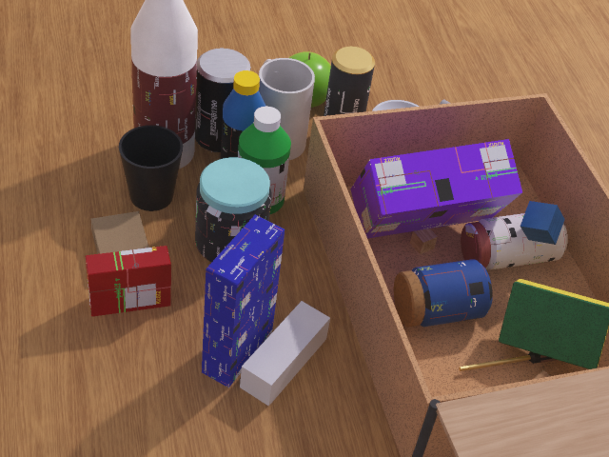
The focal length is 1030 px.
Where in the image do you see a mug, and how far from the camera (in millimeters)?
(289, 102), 1243 millimeters

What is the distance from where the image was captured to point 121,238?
1.168 meters

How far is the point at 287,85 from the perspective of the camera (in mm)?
1306

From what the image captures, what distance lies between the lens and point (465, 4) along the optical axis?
1.597 meters

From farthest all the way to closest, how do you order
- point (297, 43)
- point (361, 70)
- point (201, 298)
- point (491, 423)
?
point (297, 43) → point (361, 70) → point (201, 298) → point (491, 423)

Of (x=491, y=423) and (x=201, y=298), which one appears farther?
(x=201, y=298)

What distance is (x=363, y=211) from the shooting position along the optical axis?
1180mm

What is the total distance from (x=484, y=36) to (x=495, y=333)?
0.566 metres

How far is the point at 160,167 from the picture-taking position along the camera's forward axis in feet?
3.832

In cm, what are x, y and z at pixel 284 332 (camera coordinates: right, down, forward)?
(-2.2, 11.0, 108.0)

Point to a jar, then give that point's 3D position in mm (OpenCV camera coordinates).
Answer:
(507, 244), at (233, 18, 1177)

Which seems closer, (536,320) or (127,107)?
(536,320)

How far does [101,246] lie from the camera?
1.158 metres

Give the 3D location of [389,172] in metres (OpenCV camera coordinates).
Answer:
(0.093, -0.061, 1.119)

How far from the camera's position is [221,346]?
40.45 inches

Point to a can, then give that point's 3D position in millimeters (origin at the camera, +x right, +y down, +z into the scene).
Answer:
(214,92), at (-109, -164, 1237)

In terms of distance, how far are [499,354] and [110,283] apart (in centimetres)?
43.0

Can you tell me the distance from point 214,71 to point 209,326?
0.357m

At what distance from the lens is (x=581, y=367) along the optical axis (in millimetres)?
1084

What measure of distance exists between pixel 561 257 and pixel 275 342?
15.41 inches
